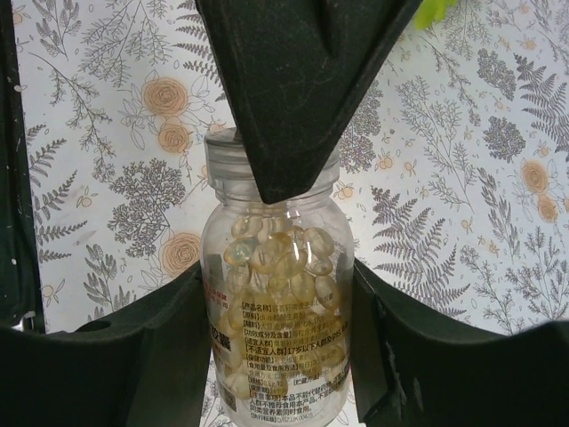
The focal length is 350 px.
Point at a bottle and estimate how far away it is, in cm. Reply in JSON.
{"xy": [277, 261], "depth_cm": 9.7}
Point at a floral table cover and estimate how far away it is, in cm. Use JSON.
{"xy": [455, 140], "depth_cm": 39.6}
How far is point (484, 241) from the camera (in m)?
0.376
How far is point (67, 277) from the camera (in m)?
0.266
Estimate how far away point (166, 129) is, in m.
0.311
